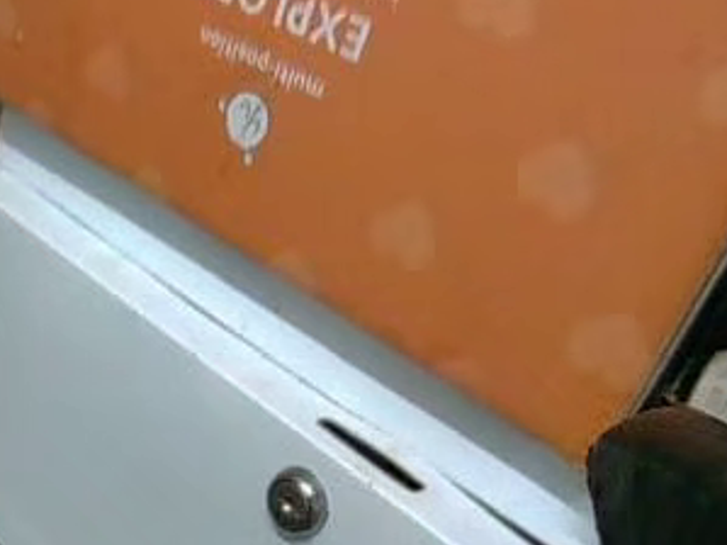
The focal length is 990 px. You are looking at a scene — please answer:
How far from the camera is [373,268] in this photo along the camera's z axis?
0.862ft

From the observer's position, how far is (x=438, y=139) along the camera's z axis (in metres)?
0.25

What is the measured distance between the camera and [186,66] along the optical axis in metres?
0.29

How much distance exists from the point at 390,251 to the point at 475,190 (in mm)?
28

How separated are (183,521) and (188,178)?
0.10 m

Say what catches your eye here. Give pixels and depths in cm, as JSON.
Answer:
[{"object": "orange box", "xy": [441, 105], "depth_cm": 24.6}]

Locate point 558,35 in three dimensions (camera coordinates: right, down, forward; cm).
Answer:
(4.1, -5.0, 23.0)

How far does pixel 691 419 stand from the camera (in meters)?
0.10

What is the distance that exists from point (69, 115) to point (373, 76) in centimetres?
11.4

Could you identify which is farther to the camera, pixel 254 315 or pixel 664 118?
pixel 254 315

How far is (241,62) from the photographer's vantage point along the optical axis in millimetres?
276

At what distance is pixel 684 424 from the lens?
0.10 meters

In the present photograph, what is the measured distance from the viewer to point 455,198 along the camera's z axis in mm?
248

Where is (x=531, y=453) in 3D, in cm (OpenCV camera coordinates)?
(4.1, 4.6, 25.1)

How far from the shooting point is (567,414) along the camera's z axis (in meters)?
0.24

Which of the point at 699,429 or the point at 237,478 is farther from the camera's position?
the point at 237,478

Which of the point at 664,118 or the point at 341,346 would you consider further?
the point at 341,346
